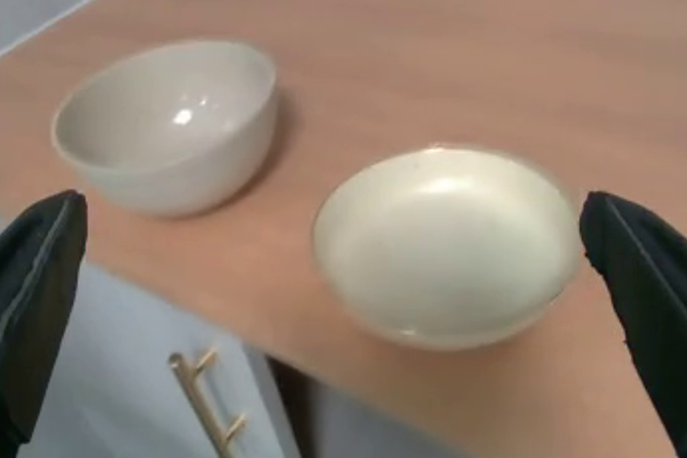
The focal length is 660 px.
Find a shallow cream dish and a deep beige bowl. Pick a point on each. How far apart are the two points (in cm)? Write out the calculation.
Shallow cream dish: at (447, 241), depth ≈ 37.0 cm
Deep beige bowl: at (166, 120), depth ≈ 48.9 cm
Difference in the image plane ≈ 20.1 cm
Depth difference = 48.9 - 37.0 = 11.9 cm
Total distance = √(difference in the image plane² + depth difference²) = √(20.1² + 11.9²) = 23.4 cm
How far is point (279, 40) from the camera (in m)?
0.590
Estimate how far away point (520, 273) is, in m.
0.343
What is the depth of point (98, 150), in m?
0.449
